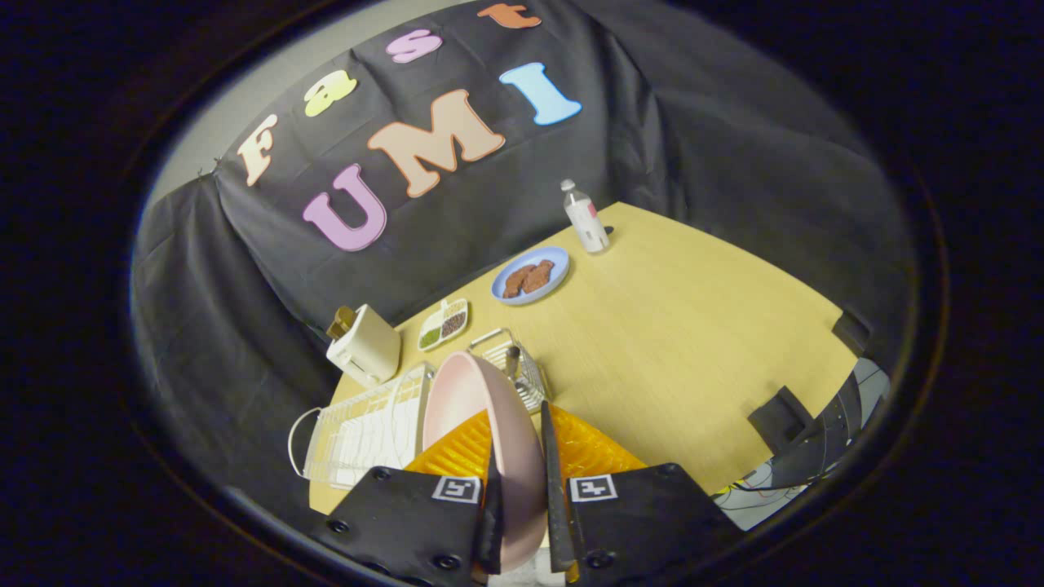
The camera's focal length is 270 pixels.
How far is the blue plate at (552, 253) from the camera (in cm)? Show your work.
True span ≈ 20.6 cm
Edges: (494, 296), (568, 255)
Span in the image = √((568 − 494)² + (296 − 255)²) = 85 px
Distance = focal length × true span ÷ span in the image = 270 × 20.6 ÷ 85 = 65.4 cm
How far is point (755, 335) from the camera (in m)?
0.25
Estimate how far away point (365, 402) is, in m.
0.54
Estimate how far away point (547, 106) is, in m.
0.60
